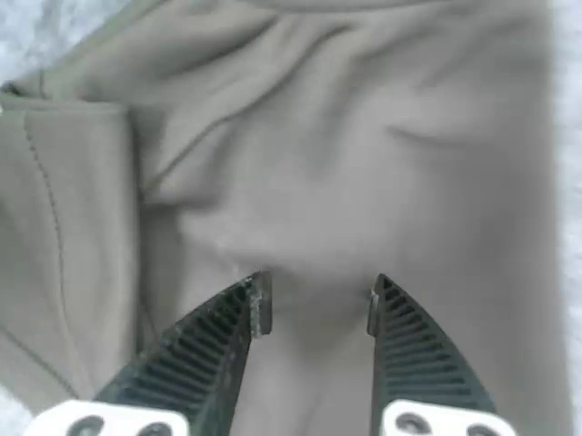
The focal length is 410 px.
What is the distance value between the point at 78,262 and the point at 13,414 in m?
0.07

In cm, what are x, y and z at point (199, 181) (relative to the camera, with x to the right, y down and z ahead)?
(-3.1, -1.2, 12.8)

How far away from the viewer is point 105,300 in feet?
0.46

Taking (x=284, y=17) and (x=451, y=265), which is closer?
(x=284, y=17)

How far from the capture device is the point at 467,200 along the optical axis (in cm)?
13.5

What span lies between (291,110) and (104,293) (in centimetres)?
8.7

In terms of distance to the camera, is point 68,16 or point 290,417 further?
point 290,417

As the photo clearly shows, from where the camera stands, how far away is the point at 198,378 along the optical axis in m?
0.09

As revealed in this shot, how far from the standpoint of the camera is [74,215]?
12.8cm

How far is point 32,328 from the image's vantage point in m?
0.14

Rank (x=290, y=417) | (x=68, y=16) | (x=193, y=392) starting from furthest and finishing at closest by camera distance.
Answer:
(x=290, y=417)
(x=68, y=16)
(x=193, y=392)

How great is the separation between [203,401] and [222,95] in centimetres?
8.0

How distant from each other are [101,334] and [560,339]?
0.17m

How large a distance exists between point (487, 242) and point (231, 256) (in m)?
0.09

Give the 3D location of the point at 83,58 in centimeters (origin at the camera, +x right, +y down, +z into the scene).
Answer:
(-5.9, -4.4, 11.2)

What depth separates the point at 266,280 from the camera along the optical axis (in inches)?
5.13

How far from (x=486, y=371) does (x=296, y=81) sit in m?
0.12

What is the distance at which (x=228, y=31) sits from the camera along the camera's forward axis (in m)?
0.11

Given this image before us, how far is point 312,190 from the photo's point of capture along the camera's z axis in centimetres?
13.3

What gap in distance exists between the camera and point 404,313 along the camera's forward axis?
0.363 feet

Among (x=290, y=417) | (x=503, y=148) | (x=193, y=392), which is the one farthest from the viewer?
(x=290, y=417)

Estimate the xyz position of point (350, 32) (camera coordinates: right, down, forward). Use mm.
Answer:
(14, -51, 113)
